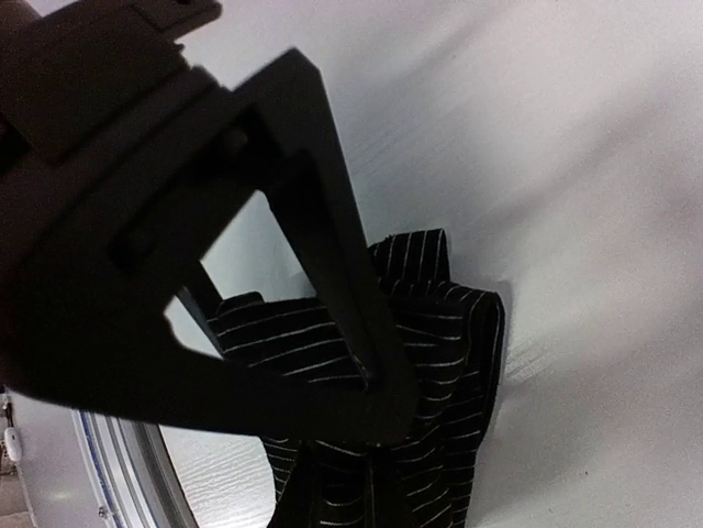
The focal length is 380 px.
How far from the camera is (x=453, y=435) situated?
0.325 ft

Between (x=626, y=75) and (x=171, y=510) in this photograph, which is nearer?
(x=626, y=75)

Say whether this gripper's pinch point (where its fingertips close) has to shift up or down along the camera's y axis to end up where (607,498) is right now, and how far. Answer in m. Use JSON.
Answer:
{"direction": "down", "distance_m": 0.018}

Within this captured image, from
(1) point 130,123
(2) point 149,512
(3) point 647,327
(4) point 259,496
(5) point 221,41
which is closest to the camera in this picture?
(1) point 130,123

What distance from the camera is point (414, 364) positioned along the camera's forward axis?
3.73 inches

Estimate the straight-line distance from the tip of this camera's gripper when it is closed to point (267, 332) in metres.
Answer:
0.04

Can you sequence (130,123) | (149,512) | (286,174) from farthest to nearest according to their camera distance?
(149,512) → (286,174) → (130,123)

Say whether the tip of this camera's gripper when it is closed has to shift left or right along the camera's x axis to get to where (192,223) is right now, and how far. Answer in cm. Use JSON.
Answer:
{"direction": "left", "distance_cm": 1.9}

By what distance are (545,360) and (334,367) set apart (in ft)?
0.20

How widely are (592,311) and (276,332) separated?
90 millimetres

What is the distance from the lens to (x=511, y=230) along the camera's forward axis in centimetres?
10.7

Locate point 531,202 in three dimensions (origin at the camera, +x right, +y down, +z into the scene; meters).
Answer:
(0.057, -0.019, 0.104)

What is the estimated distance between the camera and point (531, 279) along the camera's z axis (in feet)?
0.33

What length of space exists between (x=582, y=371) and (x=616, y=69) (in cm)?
9.7

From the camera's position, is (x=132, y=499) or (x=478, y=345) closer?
(x=478, y=345)

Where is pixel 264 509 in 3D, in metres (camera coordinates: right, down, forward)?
(-0.036, 0.110, 0.144)

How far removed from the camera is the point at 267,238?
6.23 inches

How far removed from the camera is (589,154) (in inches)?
3.75

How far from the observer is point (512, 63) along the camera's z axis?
0.11 meters

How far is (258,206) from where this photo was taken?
16.3 cm

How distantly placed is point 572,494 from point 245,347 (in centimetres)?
10.9

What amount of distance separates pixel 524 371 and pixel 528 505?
0.04m

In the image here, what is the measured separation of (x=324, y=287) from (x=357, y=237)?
0.040 ft

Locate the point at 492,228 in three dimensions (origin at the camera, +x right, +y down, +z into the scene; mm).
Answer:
(46, -11, 110)

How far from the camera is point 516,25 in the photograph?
0.11 metres

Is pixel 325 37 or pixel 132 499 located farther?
pixel 132 499

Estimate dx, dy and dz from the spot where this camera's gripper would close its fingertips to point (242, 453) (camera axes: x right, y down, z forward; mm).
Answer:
(-46, 34, 60)
